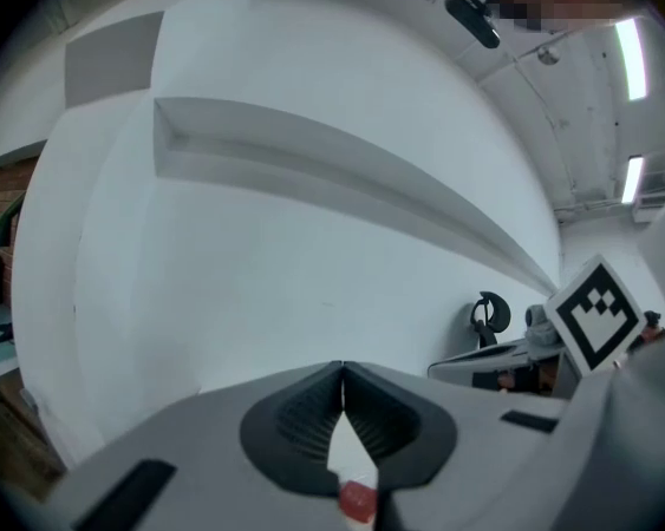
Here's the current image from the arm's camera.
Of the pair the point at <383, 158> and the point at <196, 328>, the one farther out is the point at <383, 158>.
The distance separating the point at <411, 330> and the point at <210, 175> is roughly 83.7 cm.
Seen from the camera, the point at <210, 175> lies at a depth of 42.3 cm.
